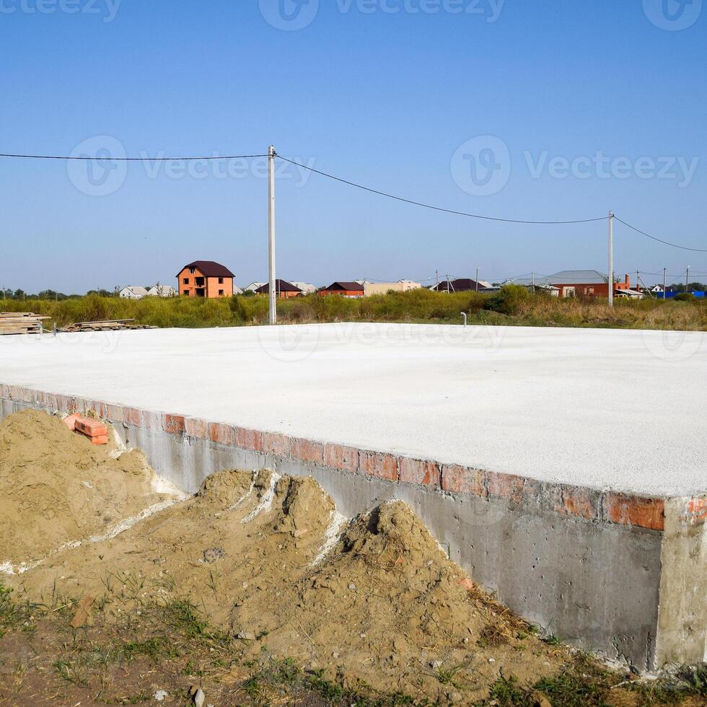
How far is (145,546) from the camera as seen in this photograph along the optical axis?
372cm

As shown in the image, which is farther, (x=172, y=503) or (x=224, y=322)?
(x=224, y=322)

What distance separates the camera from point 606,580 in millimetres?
2627

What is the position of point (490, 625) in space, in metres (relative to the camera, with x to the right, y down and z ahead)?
(0.59, 1.16, 2.83)

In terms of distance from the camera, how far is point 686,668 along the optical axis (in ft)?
8.38

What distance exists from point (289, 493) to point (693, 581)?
2.03 m

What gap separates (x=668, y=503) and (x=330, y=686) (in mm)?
1473

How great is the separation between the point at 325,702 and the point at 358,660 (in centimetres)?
24

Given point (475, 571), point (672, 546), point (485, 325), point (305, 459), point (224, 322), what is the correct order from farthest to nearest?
1. point (224, 322)
2. point (485, 325)
3. point (305, 459)
4. point (475, 571)
5. point (672, 546)

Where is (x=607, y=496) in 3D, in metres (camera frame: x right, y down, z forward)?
(1.01, 0.57, 2.63)

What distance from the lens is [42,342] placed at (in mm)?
12656

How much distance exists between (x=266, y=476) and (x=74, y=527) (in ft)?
4.19

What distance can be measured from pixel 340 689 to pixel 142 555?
156 cm

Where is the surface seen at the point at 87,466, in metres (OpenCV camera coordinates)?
(-1.83, 0.78, 4.54)

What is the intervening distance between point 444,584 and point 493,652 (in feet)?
1.17

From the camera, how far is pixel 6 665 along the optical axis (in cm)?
281

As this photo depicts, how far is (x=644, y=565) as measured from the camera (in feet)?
8.29

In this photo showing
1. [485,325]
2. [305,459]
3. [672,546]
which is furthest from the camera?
[485,325]

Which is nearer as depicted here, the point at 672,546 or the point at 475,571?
the point at 672,546

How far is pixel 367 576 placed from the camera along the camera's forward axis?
10.0 ft

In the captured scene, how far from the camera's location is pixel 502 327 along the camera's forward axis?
18.1 meters

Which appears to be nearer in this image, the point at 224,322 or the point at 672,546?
the point at 672,546

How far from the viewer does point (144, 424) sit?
4715 millimetres
